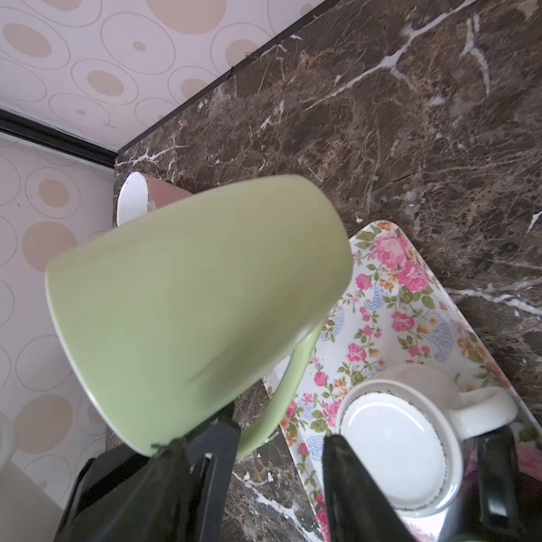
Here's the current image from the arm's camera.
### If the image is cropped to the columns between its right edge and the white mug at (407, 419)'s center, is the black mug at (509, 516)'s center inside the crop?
Yes.

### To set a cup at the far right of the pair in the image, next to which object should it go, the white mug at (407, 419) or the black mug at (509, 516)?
The black mug.

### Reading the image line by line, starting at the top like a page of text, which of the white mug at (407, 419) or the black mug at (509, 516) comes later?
The black mug.

